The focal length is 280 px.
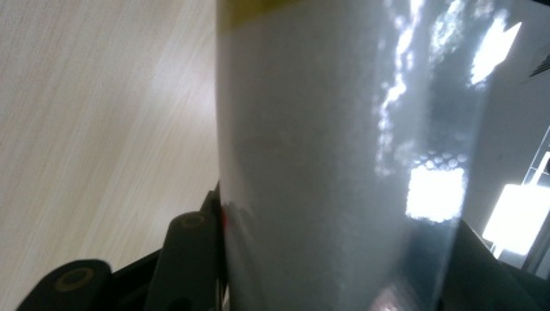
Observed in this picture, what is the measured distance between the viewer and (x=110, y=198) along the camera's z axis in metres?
0.272

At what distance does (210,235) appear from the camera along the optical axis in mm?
71

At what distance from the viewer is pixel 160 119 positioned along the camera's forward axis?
293 millimetres

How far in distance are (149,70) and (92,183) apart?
0.109 m

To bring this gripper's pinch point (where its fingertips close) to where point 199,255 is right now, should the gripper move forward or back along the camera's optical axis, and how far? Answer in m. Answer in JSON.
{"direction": "back", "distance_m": 0.049}

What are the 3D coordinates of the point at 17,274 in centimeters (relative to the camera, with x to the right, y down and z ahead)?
(-18.9, 8.8, 20.7)

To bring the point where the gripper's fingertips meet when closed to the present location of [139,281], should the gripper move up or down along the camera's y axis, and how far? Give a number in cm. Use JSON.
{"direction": "down", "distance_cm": 2.3}

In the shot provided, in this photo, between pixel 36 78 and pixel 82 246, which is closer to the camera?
pixel 36 78

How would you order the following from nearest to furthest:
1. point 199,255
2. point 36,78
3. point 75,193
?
point 199,255 < point 36,78 < point 75,193

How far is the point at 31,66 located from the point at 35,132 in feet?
0.136

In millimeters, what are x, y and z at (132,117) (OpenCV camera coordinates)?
(-128, -35, 255)

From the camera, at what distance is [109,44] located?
19.7cm

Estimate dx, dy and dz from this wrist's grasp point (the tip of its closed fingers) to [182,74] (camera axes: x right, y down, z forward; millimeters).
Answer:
(-106, -92, 184)

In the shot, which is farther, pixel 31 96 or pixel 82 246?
pixel 82 246

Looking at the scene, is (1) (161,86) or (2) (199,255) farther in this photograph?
(1) (161,86)

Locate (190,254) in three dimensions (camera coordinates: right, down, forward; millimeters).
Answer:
(-19, 22, 63)

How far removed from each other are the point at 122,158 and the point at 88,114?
0.067 meters

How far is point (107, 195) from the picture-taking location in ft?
0.867

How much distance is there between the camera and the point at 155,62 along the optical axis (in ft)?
0.821

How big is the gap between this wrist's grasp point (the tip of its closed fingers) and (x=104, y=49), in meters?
0.172

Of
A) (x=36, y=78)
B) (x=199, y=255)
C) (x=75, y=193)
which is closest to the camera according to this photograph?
(x=199, y=255)

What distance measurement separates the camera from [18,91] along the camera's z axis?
155 mm

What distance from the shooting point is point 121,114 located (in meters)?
0.238

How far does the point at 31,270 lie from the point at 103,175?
3.38 inches

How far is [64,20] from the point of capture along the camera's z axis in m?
0.161

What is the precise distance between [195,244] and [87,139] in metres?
0.196

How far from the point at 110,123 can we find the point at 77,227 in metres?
0.097
